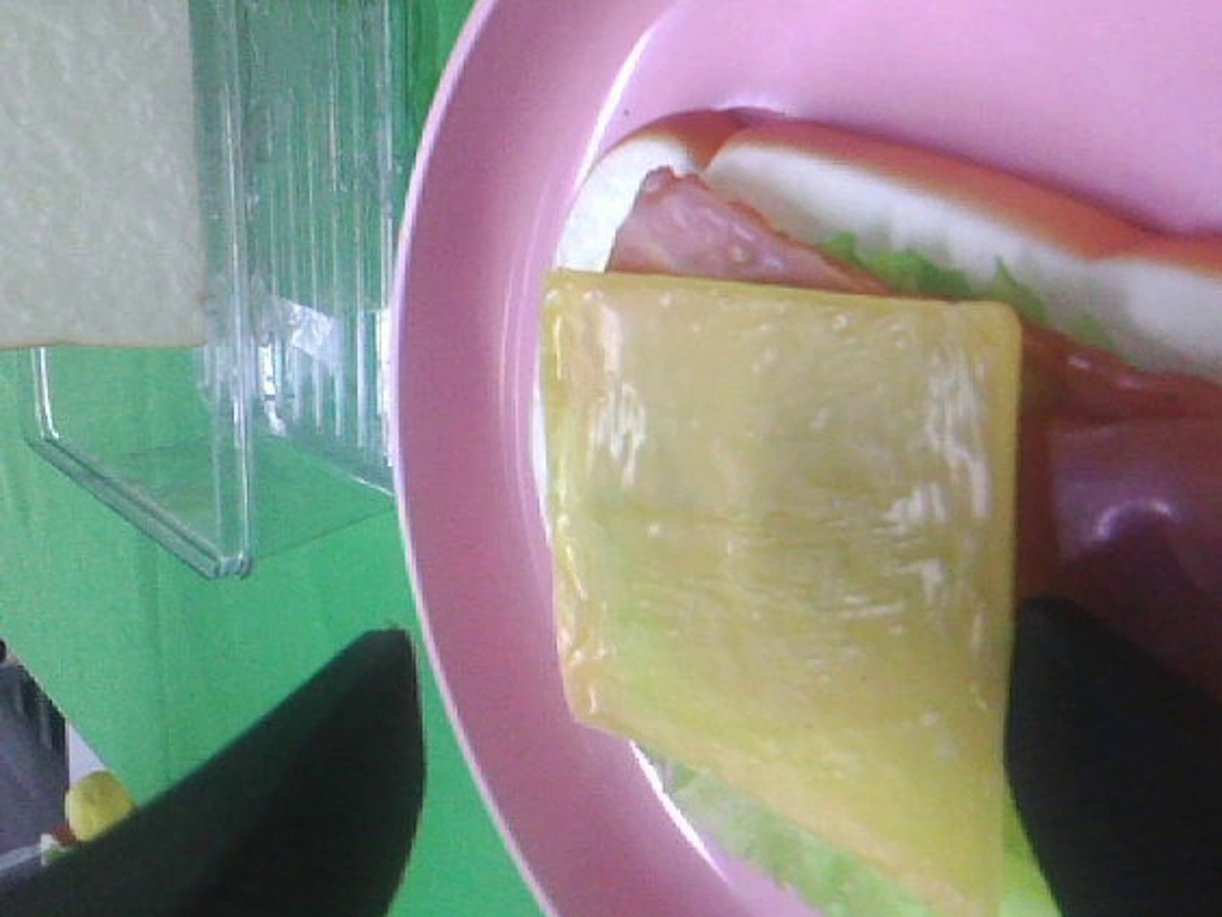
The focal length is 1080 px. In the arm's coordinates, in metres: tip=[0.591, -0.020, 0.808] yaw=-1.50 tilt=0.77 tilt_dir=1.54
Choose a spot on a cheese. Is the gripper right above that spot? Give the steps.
Cheese: pixel (781, 560)
Where the gripper would land: (827, 613)
Gap right in the image ~ -0.008 m
Gap up in the image ~ 0.006 m
Image right, in the arm's axes = (cos(yaw), sin(yaw)) = (cos(-1.50), sin(-1.50)) = (0.071, -0.997)
Image up, in the arm's axes = (-sin(yaw), cos(yaw)) = (0.997, 0.071)
Move = gap right * image right + gap up * image up = -0.008 * (0.071, -0.997) + 0.006 * (0.997, 0.071) = (0.005, 0.008) m
New position = tip + move = (0.591, -0.020) + (0.005, 0.008) = (0.596, -0.012) m
Distance to move = sqrt(0.005**2 + 0.008**2) = 0.009 m
Lined up (within 0.02 m)? 0.009 < 0.02, so yes
